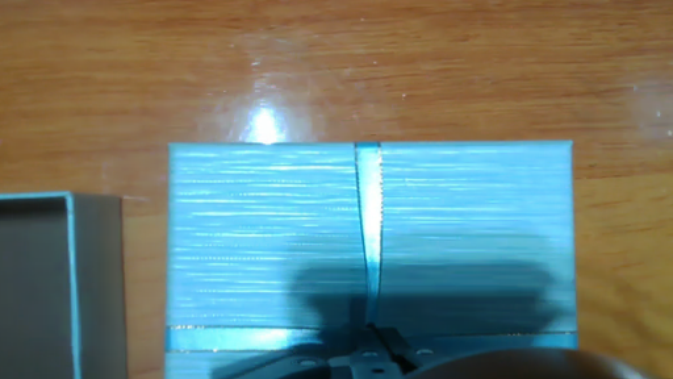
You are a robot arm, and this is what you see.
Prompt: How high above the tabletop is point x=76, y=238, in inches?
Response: Its height is 2.8 in.

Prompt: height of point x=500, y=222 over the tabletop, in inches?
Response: Its height is 6.4 in.

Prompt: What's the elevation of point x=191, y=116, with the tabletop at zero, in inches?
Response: Its height is 0.0 in.

